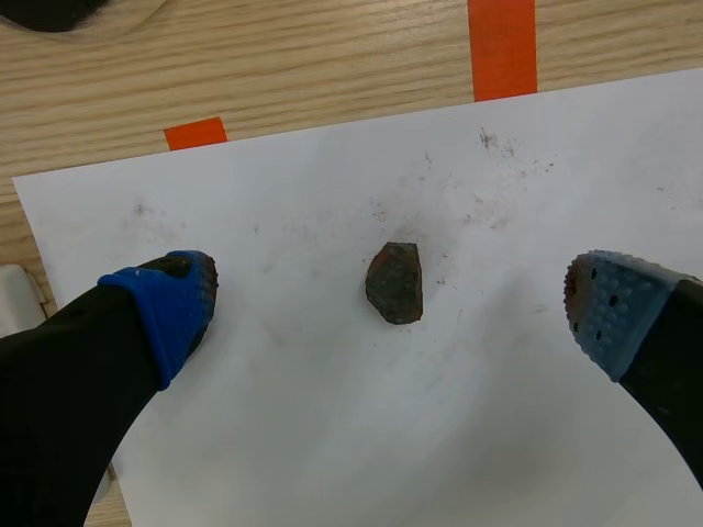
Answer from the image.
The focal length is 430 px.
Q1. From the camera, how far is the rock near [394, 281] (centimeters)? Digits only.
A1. 13.9

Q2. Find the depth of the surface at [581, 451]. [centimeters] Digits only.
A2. 17.5

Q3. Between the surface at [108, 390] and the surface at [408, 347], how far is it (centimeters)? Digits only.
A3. 10.9

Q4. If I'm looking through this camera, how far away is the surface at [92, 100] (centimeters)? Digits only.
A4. 14.2

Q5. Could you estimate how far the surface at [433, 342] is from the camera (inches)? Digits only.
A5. 6.4

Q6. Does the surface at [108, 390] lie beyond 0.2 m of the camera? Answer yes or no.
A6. no

